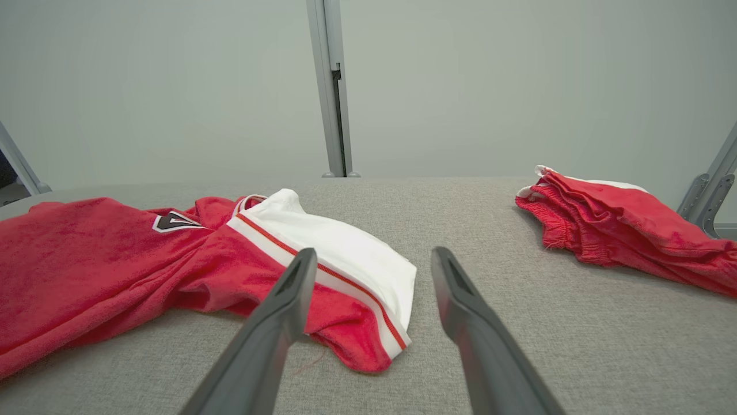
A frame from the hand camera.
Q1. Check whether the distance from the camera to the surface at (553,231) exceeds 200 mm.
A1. yes

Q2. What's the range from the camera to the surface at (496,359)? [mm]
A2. ~64 mm

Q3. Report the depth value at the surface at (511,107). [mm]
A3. ~671 mm

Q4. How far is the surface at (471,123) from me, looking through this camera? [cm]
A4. ~69.7 cm

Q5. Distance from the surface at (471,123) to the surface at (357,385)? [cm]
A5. ~66.7 cm

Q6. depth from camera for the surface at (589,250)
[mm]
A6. ~235 mm

